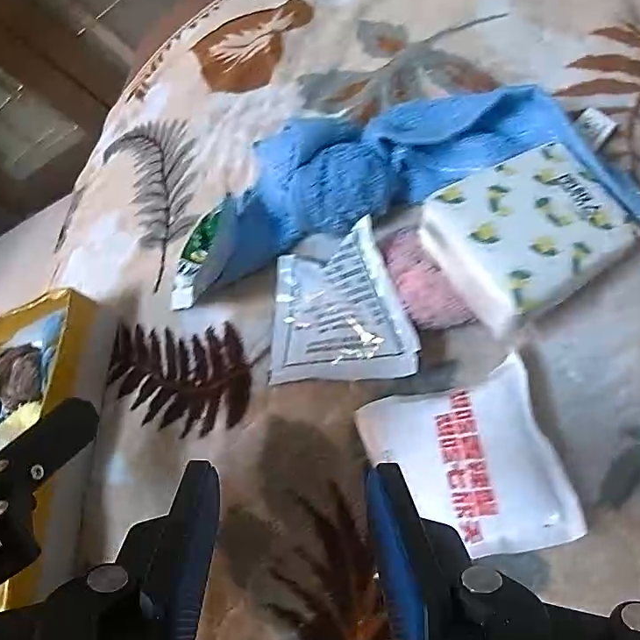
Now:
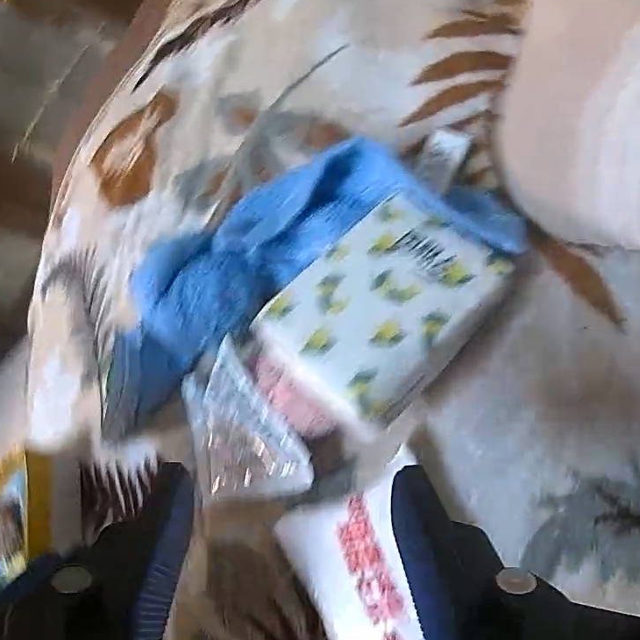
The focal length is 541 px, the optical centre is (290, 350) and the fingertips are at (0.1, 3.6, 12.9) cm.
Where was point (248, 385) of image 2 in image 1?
[375, 266]
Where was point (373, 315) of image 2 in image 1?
[533, 227]
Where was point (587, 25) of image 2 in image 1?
out of view
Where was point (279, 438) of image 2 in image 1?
[391, 323]
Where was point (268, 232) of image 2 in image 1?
[429, 138]
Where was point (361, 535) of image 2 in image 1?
[462, 429]
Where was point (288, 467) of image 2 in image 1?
[392, 353]
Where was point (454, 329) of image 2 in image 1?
[594, 263]
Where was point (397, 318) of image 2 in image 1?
[552, 237]
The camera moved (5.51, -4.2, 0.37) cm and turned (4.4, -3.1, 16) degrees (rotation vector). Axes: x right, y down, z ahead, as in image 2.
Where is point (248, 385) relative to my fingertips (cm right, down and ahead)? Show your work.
In image 1: (375, 266)
Lens distortion: small
With the camera's turn undone = (375, 266) rotated by (-4.4, 3.1, -16) degrees = (383, 283)
Parallax in x = 383 − 248 = 135 px
Pixels from centre = 383 − 290 = 93 px
Depth = (focal length × move right − pixels from centre × move ahead) / parallax = (541 × 5.51 − 93 × 0.37) / 135 = (2980.91 − 34.41) / 135 = 2946.5 / 135 = 21.8 cm
Right of the camera = (x − centre x) × depth / focal length = (248 − 290) × 21.8 / 541 = -1.7 cm
Down from the camera = (y − centre y) × depth / focal length = (385 − 350) × 21.8 / 541 = 1.4 cm
From the fingertips = (right, down, depth) − fingertips = (-1.7, 1.4, 21.8) − (0.1, 3.6, 12.9) = (-1.8, -2.2, 8.9) cm
Between the fingers? no
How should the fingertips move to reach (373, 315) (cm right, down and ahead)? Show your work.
In image 1: (533, 227)
Lens distortion: too large to triangulate
Depth ≈ 16.8 cm
Right of the camera = (x − centre x) × depth / focal length = (373 − 290) × 16.8 / 541 = 2.6 cm
Down from the camera = (y − centre y) × depth / focal length = (315 − 350) × 16.8 / 541 = -1.1 cm
From the fingertips = (right, down, depth) − fingertips = (2.6, -1.1, 16.8) − (0.1, 3.6, 12.9) = (2.5, -4.7, 3.9) cm
Between the fingers? no
